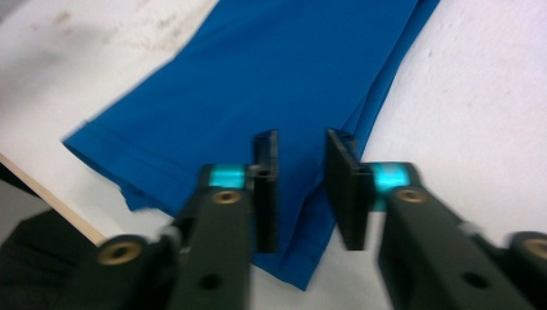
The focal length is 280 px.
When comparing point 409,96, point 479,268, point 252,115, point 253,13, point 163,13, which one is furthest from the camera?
point 163,13

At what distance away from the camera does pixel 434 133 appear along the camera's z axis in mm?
131

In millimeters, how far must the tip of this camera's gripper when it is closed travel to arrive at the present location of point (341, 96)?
60

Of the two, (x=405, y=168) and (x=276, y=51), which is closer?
(x=405, y=168)

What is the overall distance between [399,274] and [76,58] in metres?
0.35

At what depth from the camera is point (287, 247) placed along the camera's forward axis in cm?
10.4

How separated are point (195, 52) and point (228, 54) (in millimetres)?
33

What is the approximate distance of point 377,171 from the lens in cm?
8.1

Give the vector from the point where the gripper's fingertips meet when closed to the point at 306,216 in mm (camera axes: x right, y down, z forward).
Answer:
(5, 18, 1)

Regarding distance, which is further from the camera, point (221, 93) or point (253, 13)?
point (253, 13)

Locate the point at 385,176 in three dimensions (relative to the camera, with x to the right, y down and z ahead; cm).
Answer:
(3.2, 0.6, 7.9)

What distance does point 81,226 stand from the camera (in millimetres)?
170

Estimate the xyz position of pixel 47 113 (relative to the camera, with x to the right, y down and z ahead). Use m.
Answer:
(-0.204, -0.037, 0.252)

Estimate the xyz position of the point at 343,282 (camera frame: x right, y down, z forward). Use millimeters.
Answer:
(28, 51, 112)

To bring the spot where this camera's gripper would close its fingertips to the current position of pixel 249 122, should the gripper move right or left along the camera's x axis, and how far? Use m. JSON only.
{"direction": "left", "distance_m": 0.023}

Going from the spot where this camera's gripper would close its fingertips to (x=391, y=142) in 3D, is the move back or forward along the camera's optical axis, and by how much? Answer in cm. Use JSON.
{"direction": "forward", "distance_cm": 2.4}

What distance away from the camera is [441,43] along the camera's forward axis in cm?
15.6

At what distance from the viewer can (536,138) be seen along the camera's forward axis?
0.12m

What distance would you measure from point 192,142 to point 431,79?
0.453 ft

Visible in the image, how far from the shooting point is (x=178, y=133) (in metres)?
0.18

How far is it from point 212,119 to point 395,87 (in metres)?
0.11

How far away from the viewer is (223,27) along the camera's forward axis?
22.2cm

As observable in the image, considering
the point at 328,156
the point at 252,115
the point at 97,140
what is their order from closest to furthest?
the point at 328,156 < the point at 252,115 < the point at 97,140

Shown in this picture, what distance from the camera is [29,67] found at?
1.035 feet

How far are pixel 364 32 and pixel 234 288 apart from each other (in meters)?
0.17

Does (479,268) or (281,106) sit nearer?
(479,268)

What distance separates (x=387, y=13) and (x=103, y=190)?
214 millimetres
